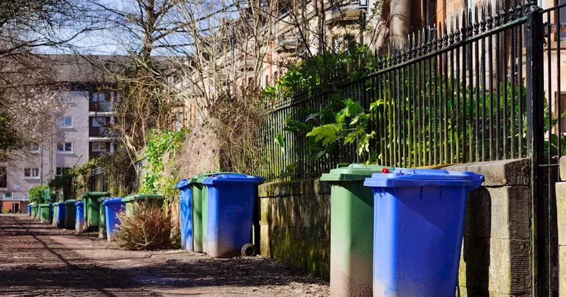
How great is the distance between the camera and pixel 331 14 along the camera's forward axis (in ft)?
100

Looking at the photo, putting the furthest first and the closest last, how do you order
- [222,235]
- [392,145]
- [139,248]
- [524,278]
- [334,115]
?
[139,248] > [222,235] > [334,115] > [392,145] > [524,278]

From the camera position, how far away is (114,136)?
118 ft

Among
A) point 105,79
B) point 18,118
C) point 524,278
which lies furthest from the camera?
point 18,118

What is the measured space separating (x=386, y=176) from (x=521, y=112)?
1.12 meters

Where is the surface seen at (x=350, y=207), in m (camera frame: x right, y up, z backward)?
(0.60, -0.52, -8.44)

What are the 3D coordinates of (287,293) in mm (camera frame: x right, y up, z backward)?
(51, -1487, -9701)

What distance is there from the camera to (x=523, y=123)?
25.1 feet

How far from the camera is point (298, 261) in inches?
473

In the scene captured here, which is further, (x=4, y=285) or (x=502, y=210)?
(x=4, y=285)

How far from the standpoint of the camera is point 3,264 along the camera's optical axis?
14651 millimetres

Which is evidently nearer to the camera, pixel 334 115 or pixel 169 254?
pixel 334 115

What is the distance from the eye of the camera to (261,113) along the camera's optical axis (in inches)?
621

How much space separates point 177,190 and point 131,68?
10792 millimetres

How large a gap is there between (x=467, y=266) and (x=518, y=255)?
677mm

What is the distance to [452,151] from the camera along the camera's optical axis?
8351mm

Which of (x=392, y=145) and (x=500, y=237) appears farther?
(x=392, y=145)

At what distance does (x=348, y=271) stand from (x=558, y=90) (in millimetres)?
2625

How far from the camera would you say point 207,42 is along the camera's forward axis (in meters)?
23.0

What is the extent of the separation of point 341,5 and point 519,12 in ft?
33.5

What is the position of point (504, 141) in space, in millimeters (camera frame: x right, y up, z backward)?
(1746, 57, -7446)

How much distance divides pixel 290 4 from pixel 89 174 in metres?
29.9

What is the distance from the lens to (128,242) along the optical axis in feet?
57.7
